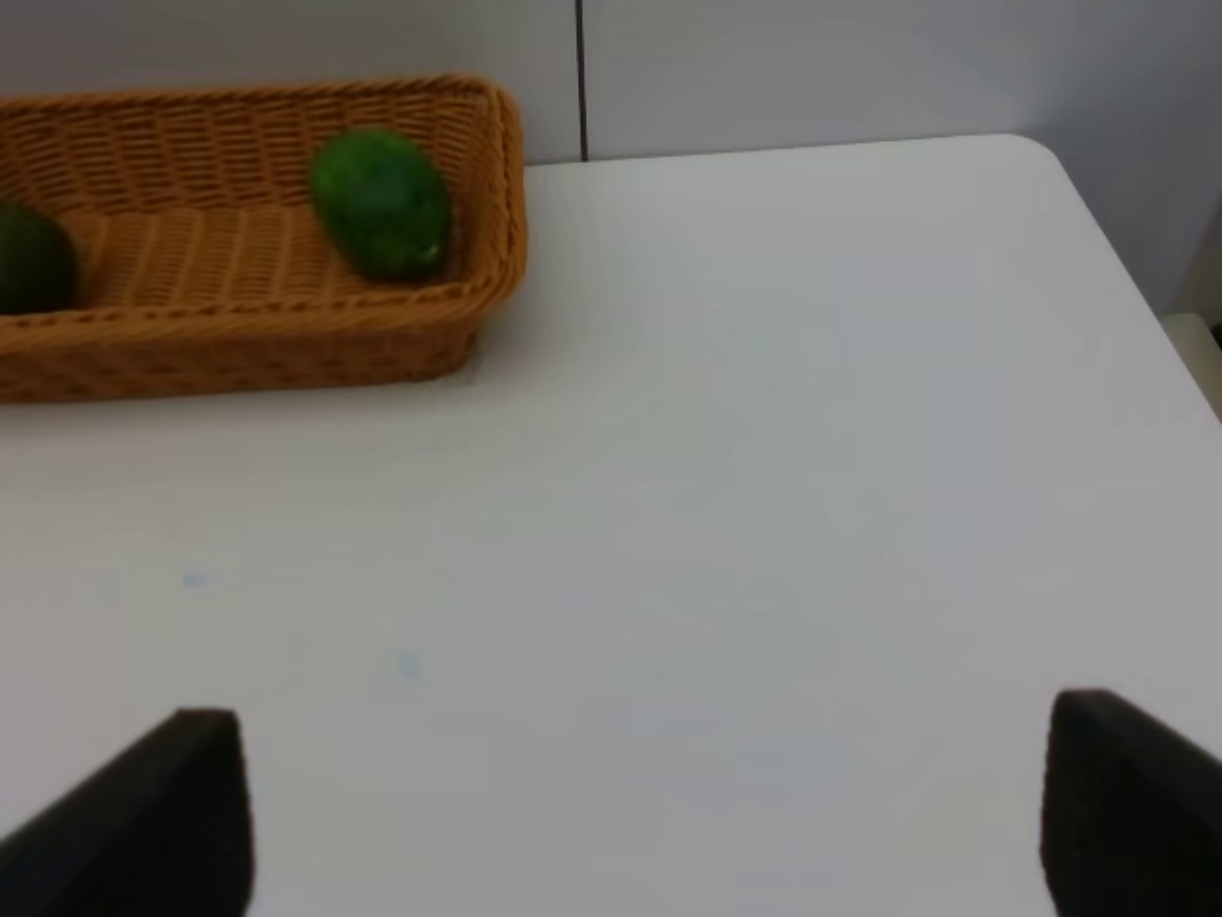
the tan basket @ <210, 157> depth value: 62 centimeters
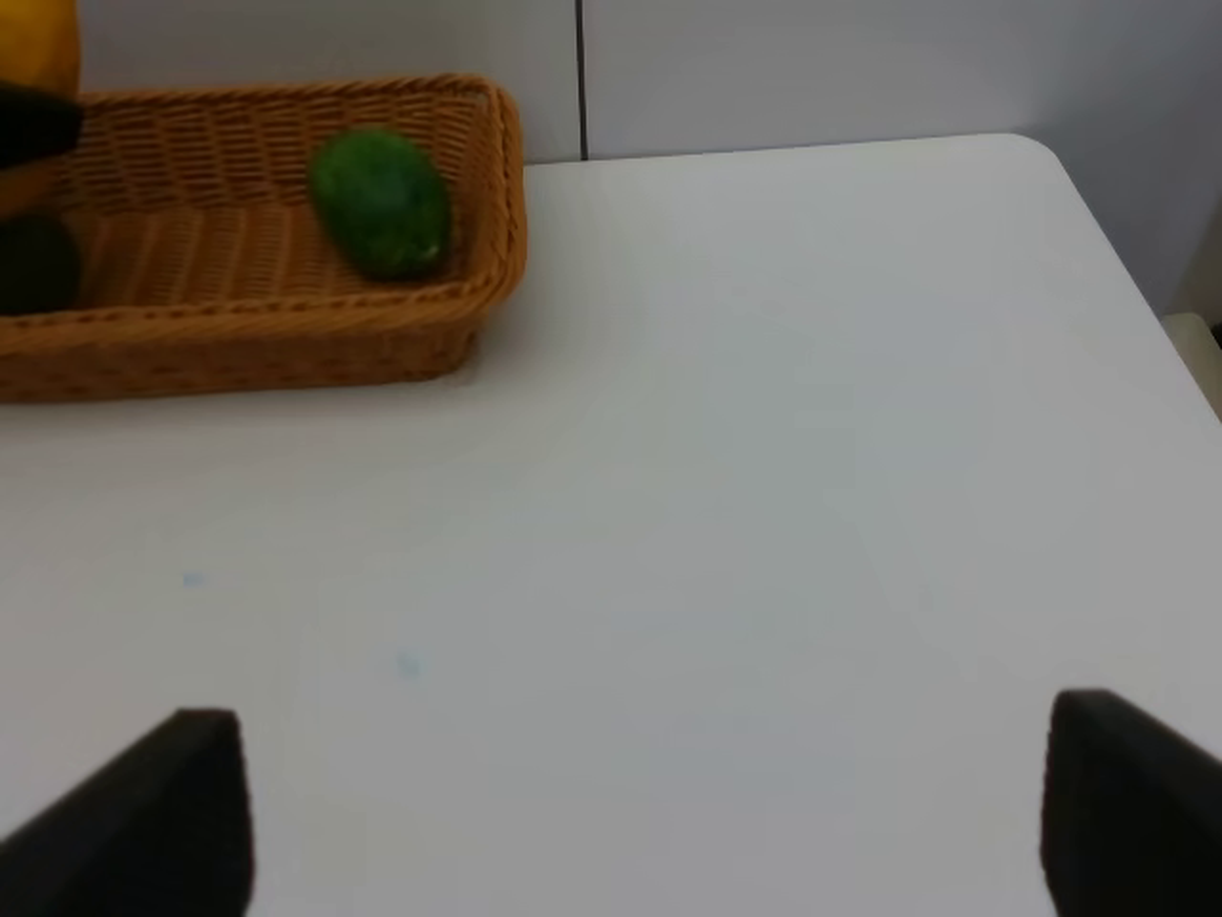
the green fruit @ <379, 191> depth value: 56 centimeters
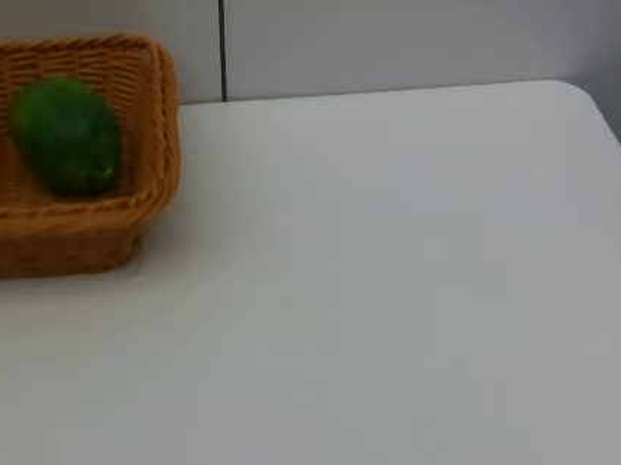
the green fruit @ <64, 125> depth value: 56 centimeters
